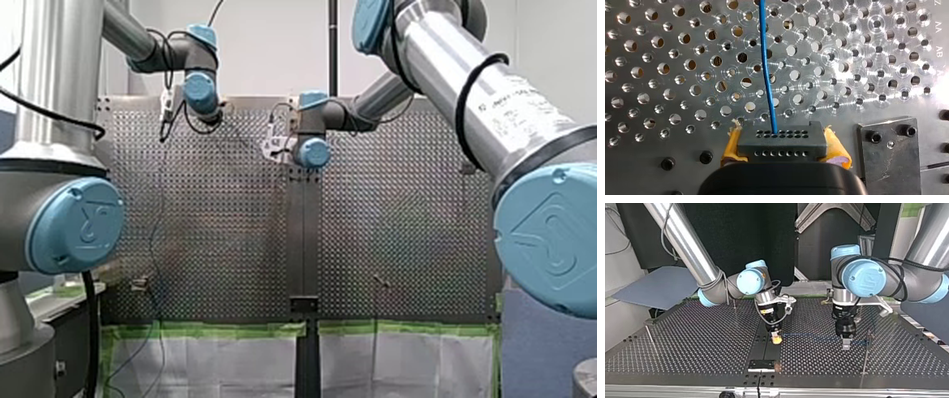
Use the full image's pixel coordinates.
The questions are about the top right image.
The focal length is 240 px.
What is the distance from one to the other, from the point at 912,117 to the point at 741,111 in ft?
0.475

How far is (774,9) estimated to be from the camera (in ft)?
0.619

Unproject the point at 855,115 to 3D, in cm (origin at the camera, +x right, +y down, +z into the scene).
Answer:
(6.5, 1.0, 20.7)

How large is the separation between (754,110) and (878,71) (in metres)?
0.107

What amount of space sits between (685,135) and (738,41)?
0.086 m

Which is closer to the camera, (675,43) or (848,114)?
(675,43)

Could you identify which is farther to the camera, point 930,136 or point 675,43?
point 930,136

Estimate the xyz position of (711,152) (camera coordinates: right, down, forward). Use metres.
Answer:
(-0.055, 0.039, 0.202)

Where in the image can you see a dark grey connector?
(782, 142)

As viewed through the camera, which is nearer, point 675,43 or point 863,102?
point 675,43

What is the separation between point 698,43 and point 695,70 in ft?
0.068

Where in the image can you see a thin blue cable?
(765,61)

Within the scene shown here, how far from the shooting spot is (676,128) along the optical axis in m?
0.196

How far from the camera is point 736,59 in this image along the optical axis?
0.192 meters

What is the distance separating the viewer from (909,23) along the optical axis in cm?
19.9

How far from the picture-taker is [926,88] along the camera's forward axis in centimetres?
20.9

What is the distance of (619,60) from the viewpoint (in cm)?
18.5

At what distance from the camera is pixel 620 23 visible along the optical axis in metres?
0.181

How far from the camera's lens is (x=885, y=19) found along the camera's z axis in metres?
0.197
